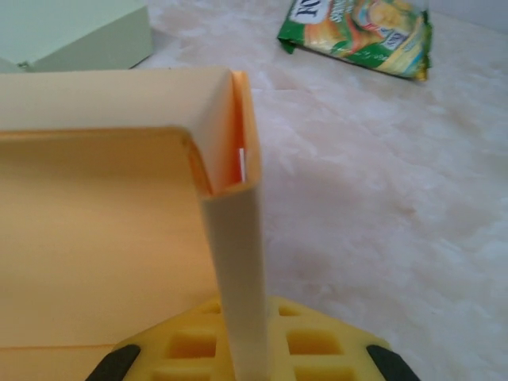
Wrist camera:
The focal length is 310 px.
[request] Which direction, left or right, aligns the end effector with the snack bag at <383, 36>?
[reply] Right
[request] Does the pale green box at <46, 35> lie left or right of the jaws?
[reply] Left
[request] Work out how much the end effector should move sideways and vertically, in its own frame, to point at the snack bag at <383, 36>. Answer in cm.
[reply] Right: 12.2cm and up: 7.9cm
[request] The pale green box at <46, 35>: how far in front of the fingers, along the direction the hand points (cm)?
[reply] 15.2cm
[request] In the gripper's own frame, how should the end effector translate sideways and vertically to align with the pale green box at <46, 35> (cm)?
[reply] Left: 13.2cm and up: 7.8cm
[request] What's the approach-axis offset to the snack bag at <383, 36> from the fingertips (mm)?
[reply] 256mm
